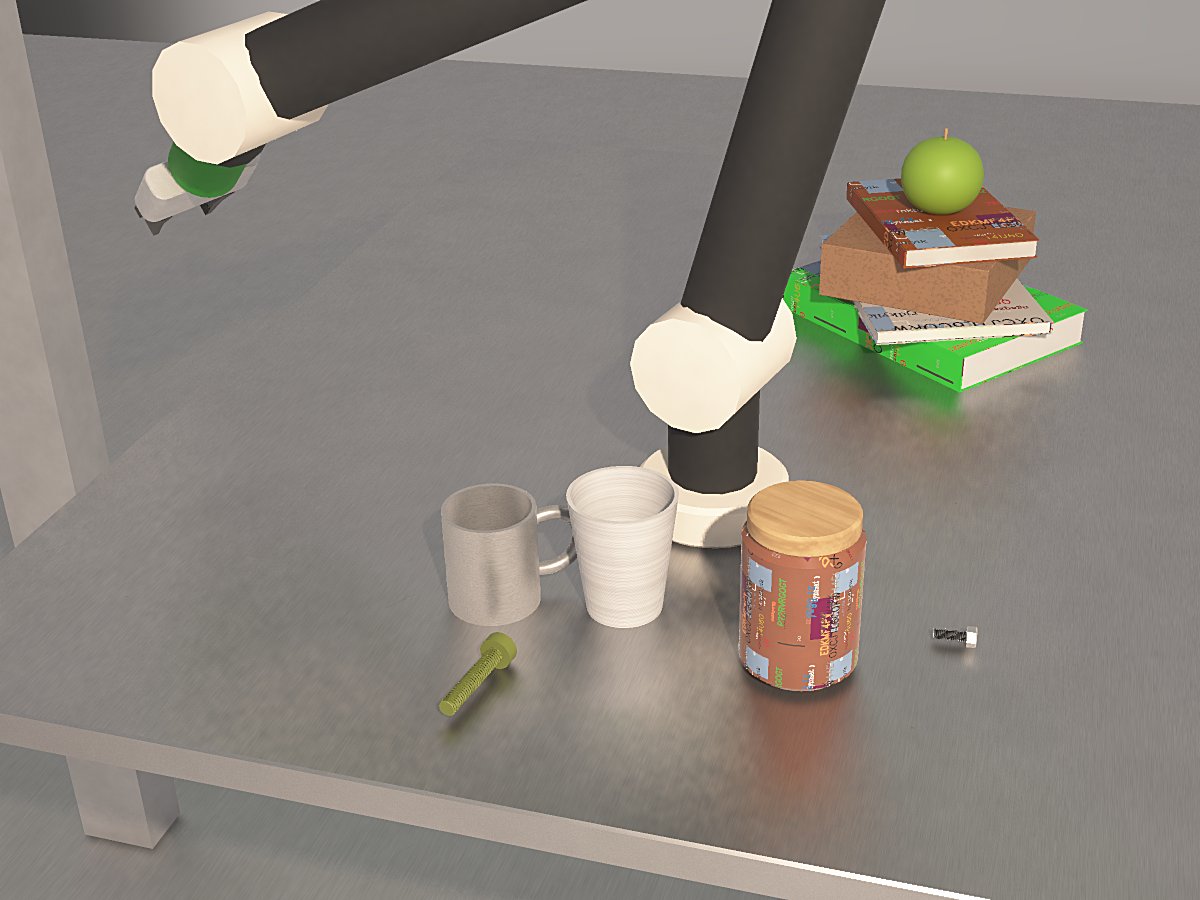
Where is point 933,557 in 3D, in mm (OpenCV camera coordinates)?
(247, 80, 1153)

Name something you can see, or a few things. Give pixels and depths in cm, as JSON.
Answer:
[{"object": "bolt", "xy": [490, 659], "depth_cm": 103.1}]

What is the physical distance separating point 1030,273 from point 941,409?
1.090 feet

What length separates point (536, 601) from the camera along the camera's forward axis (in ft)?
3.625

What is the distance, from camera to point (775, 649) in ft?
3.284

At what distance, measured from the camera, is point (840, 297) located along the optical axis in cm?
145.2

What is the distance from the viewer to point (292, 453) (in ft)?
4.311

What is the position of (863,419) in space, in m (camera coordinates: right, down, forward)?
(0.227, -0.026, 1.344)

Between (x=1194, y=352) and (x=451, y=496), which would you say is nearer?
(x=451, y=496)

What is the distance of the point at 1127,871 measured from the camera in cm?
87.1

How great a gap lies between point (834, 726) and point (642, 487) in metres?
0.219

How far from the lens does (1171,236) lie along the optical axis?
1695 millimetres

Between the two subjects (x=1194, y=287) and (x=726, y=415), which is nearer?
(x=726, y=415)

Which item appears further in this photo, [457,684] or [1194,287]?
[1194,287]

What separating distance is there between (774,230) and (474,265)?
0.667m

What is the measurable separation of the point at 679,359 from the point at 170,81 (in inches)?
16.43

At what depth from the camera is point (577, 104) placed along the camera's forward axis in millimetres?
5231

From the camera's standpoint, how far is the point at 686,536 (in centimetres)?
116.7
